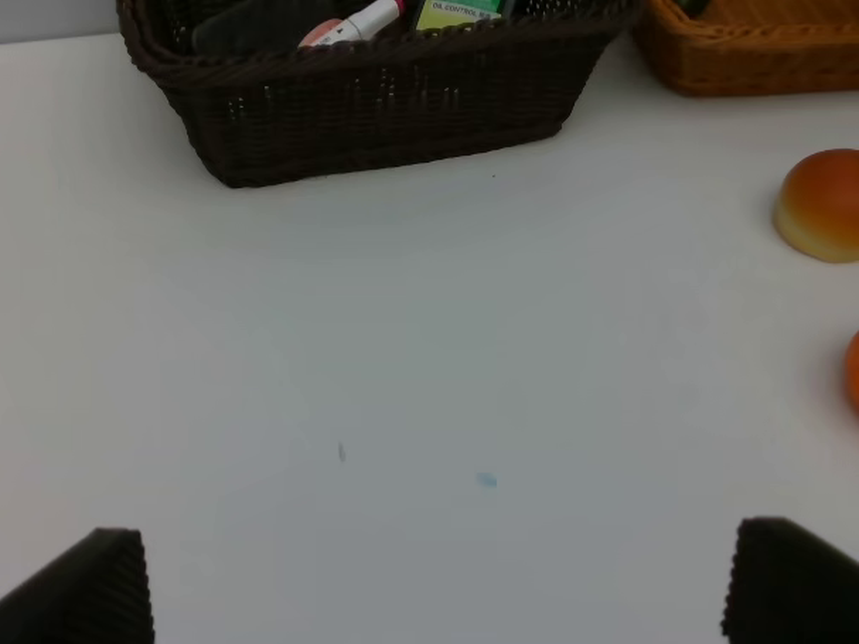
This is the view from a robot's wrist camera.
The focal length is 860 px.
How far is the dark brown basket at (x=416, y=96) from where the fingertips are? Answer: About 41.8 cm
